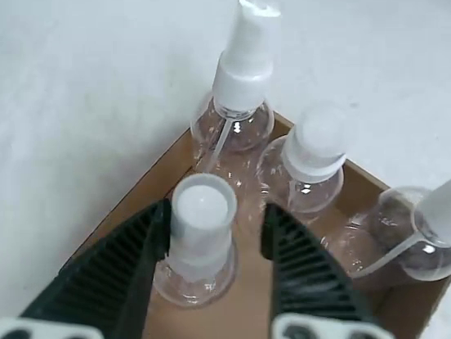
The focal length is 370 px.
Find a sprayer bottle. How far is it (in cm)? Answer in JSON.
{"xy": [391, 245], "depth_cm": 16.4}
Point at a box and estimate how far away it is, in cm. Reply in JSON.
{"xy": [225, 333], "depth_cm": 22.5}
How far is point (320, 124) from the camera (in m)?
0.129
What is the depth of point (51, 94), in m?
0.297
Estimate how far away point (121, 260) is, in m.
0.105
